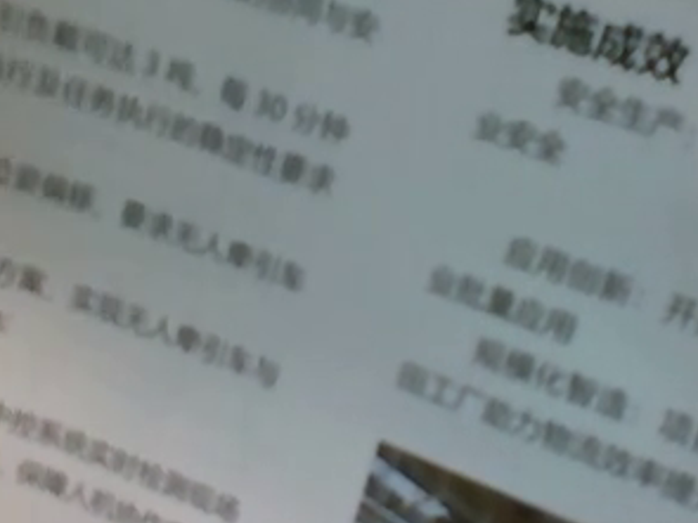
[request] Tell me if the spot at 240,230 is nearer to the camera than 70 mm. (Y/N)
[reply] N
[request] Tell me if the spot at 578,358 is nearer to the camera than 300 mm. (Y/N)
[reply] Y
[request] Tell me if the spot at 656,377 is nearer to the camera than 300 mm. (Y/N)
[reply] Y
[request] Tell me if the spot at 401,119 is nearer to the camera than 210 mm. (Y/N)
[reply] Y
[request] Tell me if the spot at 637,15 is nearer to the camera than 100 mm. (Y/N)
[reply] N
[request] Tell me if the spot at 677,228 is nearer to the camera than 60 mm. (Y/N)
[reply] N
[request] The spot at 240,230 from the spot at 578,358, distance? Use millimeters.
[reply] Around 37 mm.
